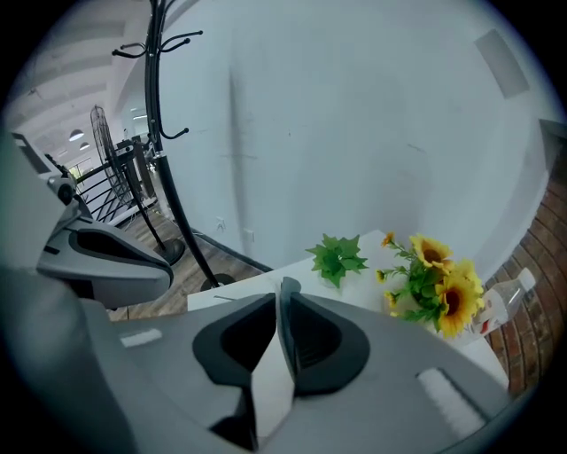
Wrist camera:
1. camera to point (167, 217) longer than camera to point (200, 196)?
Yes
2. From where this photo was taken, how far away is point (231, 237)?
Around 105.5 centimeters.
3. Camera-to-point (317, 242) range?
Around 70.5 centimeters.
4. Is point (197, 117) or is point (299, 148) the farther one from the camera?
Point (197, 117) is further.
